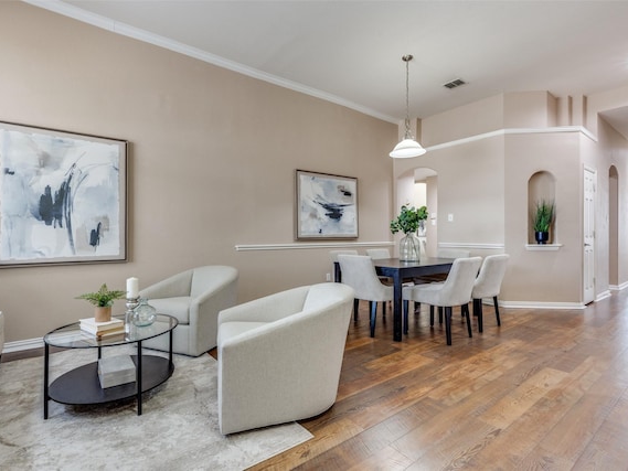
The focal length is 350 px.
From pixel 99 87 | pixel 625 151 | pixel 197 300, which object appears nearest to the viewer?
pixel 197 300

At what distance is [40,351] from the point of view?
9.55ft

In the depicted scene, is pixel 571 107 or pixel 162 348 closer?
pixel 162 348

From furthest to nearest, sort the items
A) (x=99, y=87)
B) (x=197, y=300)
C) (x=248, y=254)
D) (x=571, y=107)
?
1. (x=571, y=107)
2. (x=248, y=254)
3. (x=99, y=87)
4. (x=197, y=300)

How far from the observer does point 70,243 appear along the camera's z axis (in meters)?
3.12

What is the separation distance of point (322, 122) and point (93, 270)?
3518mm

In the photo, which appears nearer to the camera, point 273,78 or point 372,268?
point 372,268

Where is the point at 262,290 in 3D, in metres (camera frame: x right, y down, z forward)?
(-0.67, 0.71, 4.45)

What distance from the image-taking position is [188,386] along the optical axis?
2.26 m

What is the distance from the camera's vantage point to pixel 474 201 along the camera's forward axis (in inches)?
206

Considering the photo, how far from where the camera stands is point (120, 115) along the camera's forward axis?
3.42 metres

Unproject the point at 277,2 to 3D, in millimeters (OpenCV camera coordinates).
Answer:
(-328, -2084, 3089)

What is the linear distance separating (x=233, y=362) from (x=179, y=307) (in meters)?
1.42

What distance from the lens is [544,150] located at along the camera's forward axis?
4753mm

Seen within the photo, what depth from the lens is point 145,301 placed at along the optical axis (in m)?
2.34

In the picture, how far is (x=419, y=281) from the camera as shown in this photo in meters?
4.09

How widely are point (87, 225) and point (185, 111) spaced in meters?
1.59

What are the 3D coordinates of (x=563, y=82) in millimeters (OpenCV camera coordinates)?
(3331, -2050, 4658)

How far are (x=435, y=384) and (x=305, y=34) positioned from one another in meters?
3.46

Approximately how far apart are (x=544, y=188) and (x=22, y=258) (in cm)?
615

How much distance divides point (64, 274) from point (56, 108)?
1.50 metres

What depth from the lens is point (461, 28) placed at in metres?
3.48

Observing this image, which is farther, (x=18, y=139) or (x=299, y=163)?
(x=299, y=163)
